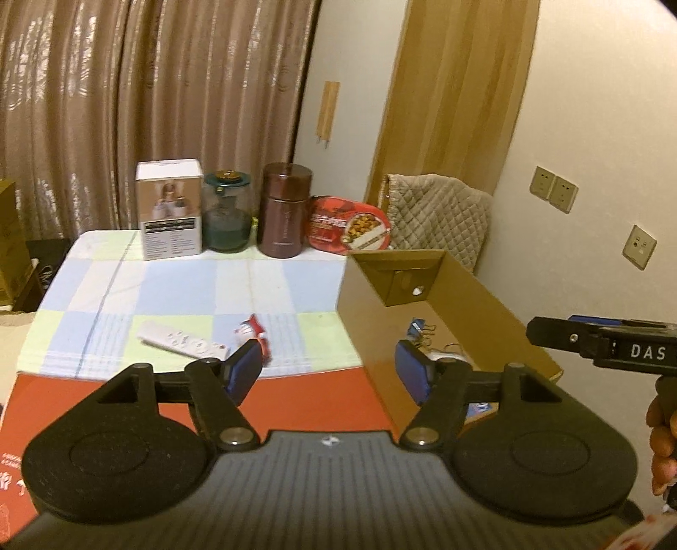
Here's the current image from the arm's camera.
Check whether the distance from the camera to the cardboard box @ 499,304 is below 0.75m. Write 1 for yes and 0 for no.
1

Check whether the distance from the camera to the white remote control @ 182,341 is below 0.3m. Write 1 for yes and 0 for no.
0

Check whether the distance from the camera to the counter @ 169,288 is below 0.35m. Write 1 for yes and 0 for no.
0

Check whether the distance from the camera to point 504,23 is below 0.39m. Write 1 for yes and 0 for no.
0

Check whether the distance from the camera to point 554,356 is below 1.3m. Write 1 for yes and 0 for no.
1

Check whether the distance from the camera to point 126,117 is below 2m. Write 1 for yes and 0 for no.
1

